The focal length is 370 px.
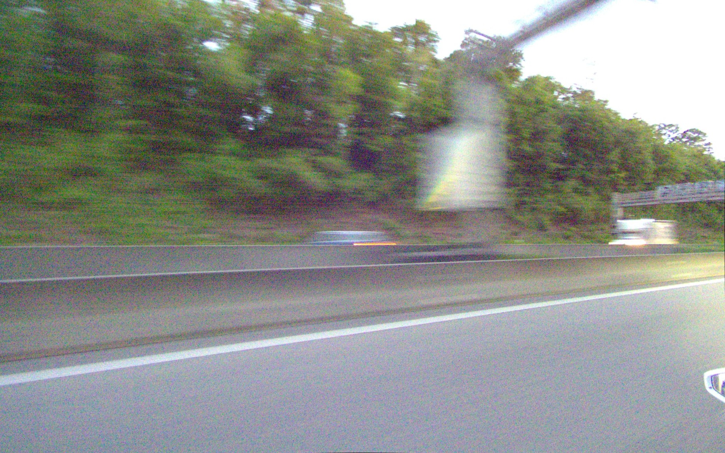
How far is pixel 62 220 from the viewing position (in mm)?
24346

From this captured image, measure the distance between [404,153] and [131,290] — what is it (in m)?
42.8

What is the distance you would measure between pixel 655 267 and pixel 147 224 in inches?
1138

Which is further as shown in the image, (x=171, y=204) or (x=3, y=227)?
(x=171, y=204)

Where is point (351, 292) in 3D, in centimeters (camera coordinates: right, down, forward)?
(-24, 103, 632)

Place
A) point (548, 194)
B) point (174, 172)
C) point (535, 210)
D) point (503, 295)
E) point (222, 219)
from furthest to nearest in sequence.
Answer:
point (548, 194) > point (535, 210) > point (174, 172) > point (222, 219) > point (503, 295)

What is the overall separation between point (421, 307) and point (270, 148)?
3338cm

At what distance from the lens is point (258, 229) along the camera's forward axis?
30.6 m

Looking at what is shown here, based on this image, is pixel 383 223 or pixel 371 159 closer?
pixel 383 223

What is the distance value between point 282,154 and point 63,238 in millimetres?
19338

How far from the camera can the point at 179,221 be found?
2790 centimetres

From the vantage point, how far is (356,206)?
1546 inches

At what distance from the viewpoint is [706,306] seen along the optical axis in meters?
7.64

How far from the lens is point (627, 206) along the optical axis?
62171 mm

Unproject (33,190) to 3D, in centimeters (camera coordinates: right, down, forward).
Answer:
(-2233, -253, 2506)

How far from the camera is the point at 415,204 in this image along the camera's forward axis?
39319 mm

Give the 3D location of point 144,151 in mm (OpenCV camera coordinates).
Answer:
(-19363, -6505, 32615)

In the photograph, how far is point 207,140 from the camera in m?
35.8

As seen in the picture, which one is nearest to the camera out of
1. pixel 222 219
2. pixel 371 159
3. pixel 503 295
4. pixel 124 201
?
pixel 503 295

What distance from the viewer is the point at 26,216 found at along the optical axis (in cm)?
2341

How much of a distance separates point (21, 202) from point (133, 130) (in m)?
9.60

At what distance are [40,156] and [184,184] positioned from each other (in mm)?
9645

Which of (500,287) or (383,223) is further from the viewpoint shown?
(383,223)
